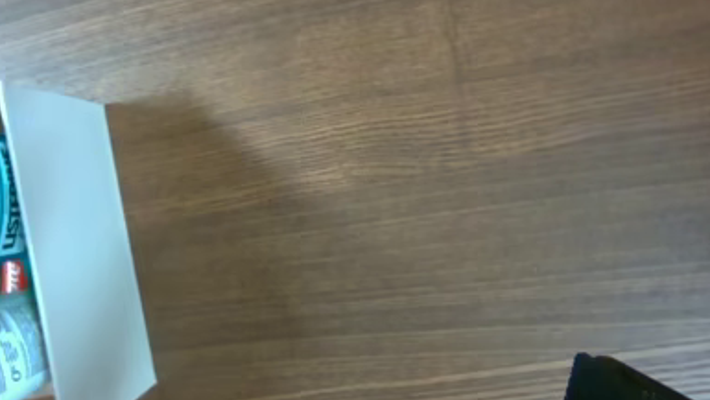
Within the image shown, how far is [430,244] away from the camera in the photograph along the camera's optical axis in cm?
36.2

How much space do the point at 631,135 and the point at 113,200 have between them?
310 millimetres

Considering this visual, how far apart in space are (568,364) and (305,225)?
0.557 ft

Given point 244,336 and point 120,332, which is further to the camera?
point 244,336

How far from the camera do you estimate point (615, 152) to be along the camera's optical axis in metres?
0.35

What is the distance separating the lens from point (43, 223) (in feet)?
0.94

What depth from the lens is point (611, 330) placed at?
356mm

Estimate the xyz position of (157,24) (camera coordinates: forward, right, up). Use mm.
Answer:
(372, -128, 114)

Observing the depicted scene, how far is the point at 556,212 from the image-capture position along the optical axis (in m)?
0.36

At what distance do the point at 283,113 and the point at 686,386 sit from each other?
0.27 m

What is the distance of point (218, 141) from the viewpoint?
1.216 ft

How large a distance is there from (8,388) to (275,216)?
17.0 cm

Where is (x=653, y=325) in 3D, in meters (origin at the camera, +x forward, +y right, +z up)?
(0.354, 0.164, -0.069)

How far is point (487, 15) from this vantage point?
35.5 cm

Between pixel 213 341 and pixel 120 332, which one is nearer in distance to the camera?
pixel 120 332

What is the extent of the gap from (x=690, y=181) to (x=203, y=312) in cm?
29.3

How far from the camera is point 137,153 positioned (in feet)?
1.23

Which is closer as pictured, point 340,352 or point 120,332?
point 120,332

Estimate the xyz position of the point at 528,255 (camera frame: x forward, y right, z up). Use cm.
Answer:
(35.8, 9.8, -3.1)

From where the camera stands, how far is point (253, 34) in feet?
1.20

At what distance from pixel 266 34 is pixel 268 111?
49 mm
